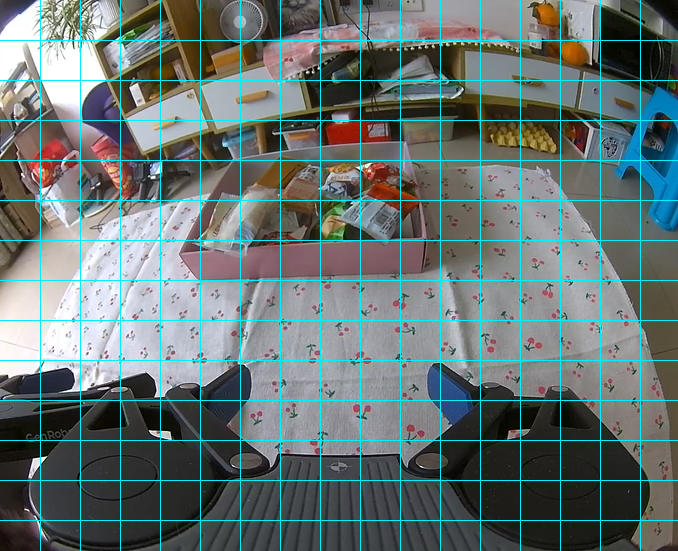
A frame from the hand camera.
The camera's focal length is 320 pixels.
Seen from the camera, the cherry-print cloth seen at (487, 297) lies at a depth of 27 cm.
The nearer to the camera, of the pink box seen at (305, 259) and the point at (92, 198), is the pink box seen at (305, 259).
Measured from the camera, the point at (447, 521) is 4 cm away.
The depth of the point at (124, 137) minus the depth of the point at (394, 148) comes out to 67 cm.
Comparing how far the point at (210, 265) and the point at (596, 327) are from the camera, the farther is the point at (210, 265).
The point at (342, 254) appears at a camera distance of 29 cm.
